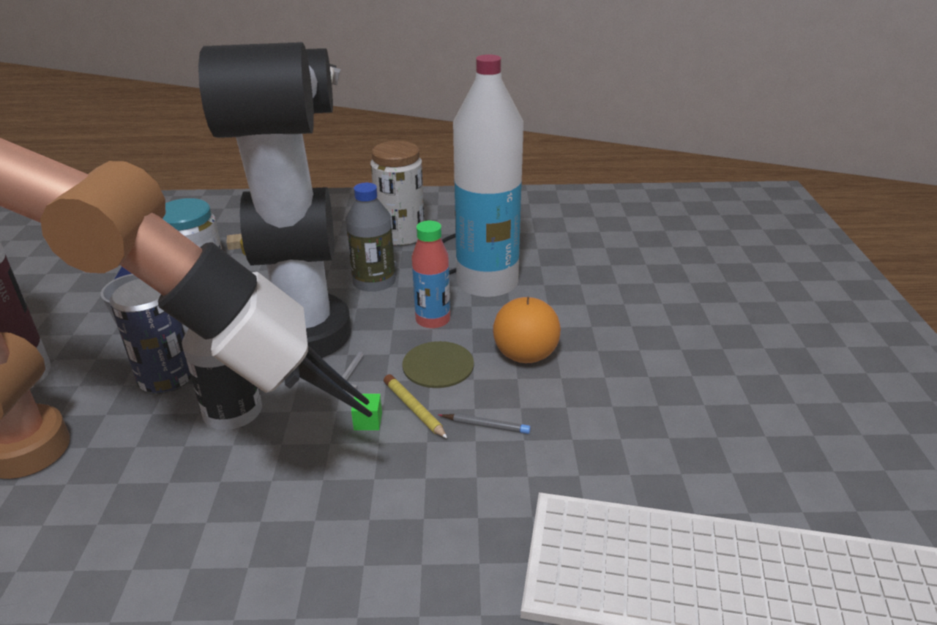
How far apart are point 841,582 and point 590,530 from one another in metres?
0.211

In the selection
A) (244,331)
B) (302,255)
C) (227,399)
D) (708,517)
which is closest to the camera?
(244,331)

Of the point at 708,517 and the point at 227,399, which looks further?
the point at 227,399

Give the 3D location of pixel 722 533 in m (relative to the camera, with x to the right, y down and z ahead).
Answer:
(0.228, 0.199, 0.670)

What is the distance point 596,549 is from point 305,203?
1.538 ft

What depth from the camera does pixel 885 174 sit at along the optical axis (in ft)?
10.130

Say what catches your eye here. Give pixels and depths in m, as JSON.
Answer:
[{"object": "block", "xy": [233, 241], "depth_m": 1.139}, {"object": "marker", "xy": [414, 405], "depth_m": 0.825}]

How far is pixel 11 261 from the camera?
3.676 ft

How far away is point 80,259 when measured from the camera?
0.561 metres

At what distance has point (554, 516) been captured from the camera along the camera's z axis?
689 millimetres

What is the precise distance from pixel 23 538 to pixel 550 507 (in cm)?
49.2

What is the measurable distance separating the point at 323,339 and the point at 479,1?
9.287 feet

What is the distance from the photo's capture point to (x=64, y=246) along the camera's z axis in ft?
1.826

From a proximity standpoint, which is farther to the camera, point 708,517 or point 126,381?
point 126,381

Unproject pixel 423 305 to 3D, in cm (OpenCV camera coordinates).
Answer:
(-5.7, -0.9, 95.0)

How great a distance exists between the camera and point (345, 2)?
358.0 cm

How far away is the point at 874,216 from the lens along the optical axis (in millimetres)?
2817

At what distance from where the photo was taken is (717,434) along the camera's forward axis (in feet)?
2.625
